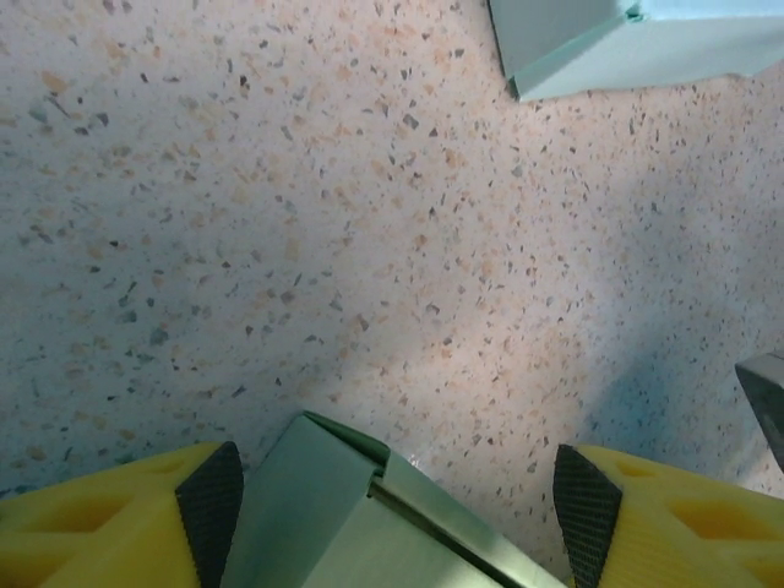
So is the paper box at (x=338, y=513) left of the fingers, or right of them? Left.
How far off is the paper box at (x=338, y=513) from whoever took this picture? Measure in centimetres. Approx. 8.0cm.
